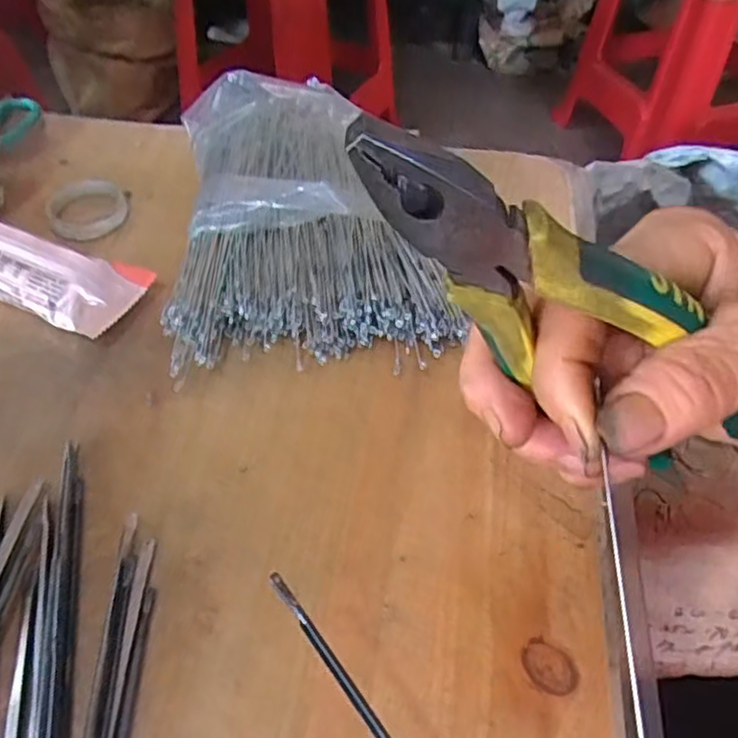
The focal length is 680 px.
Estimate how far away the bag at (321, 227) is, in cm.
39.7
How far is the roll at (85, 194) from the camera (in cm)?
42.0
